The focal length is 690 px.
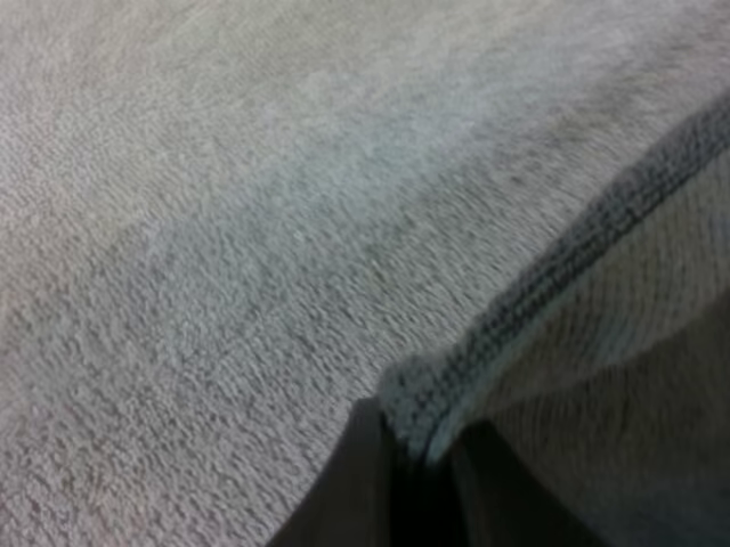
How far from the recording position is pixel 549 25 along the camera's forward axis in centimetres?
25.3

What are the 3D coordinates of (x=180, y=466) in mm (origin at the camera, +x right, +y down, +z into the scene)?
(-57, 51, 198)

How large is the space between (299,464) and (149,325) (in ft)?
0.216

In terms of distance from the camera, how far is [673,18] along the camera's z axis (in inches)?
10.10

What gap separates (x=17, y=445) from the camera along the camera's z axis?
0.685ft

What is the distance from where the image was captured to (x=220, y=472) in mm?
197

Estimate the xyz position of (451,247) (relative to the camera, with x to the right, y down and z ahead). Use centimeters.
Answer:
(2.3, -1.2, 22.1)

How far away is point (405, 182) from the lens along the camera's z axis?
0.230m

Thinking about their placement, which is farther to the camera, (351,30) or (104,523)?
(351,30)

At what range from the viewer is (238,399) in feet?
0.671

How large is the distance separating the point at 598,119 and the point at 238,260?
0.431 ft

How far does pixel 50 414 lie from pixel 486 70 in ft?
0.599

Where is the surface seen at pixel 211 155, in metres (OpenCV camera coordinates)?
(-0.060, -0.046, 0.247)

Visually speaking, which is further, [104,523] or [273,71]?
[273,71]

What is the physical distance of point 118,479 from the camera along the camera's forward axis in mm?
199

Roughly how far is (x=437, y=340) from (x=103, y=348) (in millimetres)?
104

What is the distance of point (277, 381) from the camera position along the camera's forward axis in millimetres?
206

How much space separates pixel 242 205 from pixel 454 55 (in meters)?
0.094

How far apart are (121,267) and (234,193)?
44mm

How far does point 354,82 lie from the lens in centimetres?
25.2
